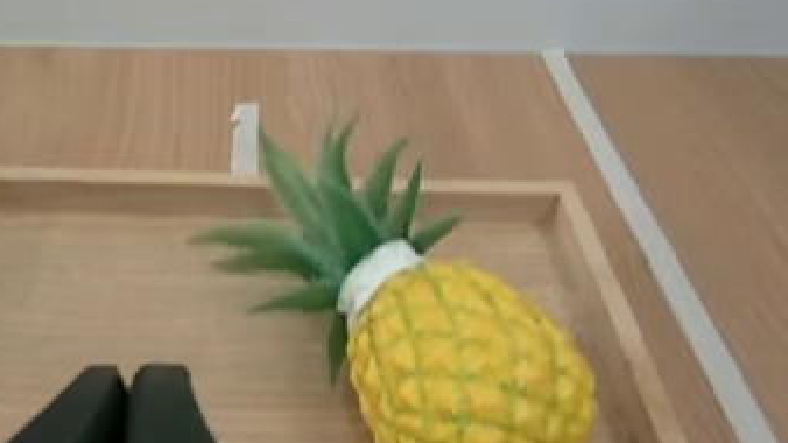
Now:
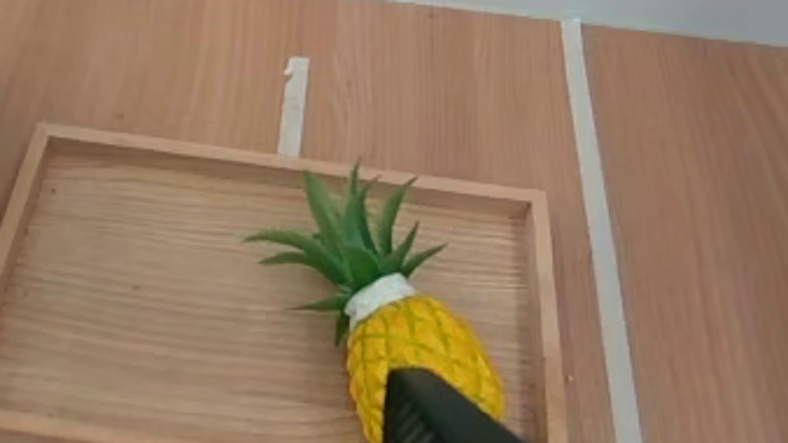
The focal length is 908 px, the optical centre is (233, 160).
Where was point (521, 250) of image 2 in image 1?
[558, 256]
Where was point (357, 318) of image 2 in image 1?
[357, 308]
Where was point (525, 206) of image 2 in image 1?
[552, 202]
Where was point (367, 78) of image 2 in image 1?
[330, 117]
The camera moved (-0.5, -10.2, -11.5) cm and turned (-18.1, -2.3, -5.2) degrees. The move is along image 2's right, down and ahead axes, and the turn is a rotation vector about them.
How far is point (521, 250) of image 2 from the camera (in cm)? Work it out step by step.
Same point in image 1: (558, 256)
Lens distortion: small
With the camera's turn undone = (558, 256) rotated by (18.1, 2.3, 5.2) degrees = (607, -2)
Shift in y = -2 - 250 = -252 px
Pixels from centre = -2 - 160 = -162 px
Depth = (focal length * move down - pixels from centre * move ahead) / shift = (908 * (-10.2) - (-162) * (-11.5)) / (-252) = (-9261.6 - 1863) / (-252) = -11124.6 / (-252) = 44.1 cm
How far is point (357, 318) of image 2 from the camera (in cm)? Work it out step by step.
Same point in image 1: (357, 308)
Lens distortion: small
With the camera's turn undone = (357, 308) rotated by (18.1, 2.3, 5.2) degrees = (393, 32)
Shift in y = 32 - 318 = -286 px
Pixels from centre = 32 - 160 = -128 px
Depth = (focal length * move down - pixels from centre * move ahead) / shift = (908 * (-10.2) - (-128) * (-11.5)) / (-286) = (-9261.6 - 1472) / (-286) = -10733.6 / (-286) = 37.5 cm
